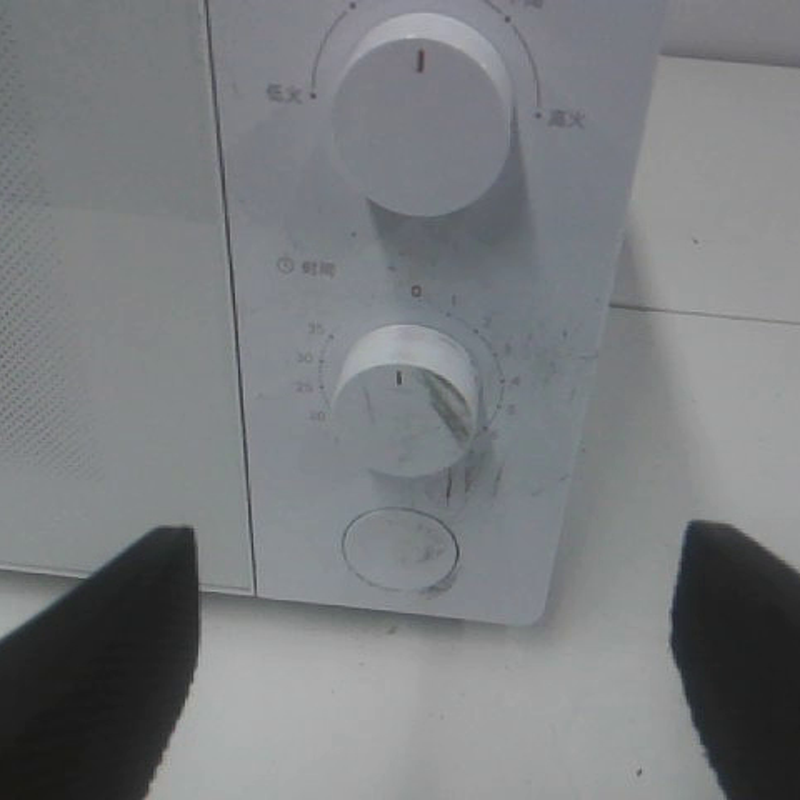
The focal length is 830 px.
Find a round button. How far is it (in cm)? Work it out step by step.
Position in the image: (400, 550)
Endpoints: (344, 540), (458, 559)
Apparent size = sqrt((458 - 344)^2 + (559 - 540)^2) = 116 px
Real size: about 3.5 cm
Distance = focal length * real size / apparent size = 830 * 3.5 / 116 = 25.0 cm
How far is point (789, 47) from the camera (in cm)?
96.2
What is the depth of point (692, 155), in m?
0.721
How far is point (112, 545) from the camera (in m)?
0.268
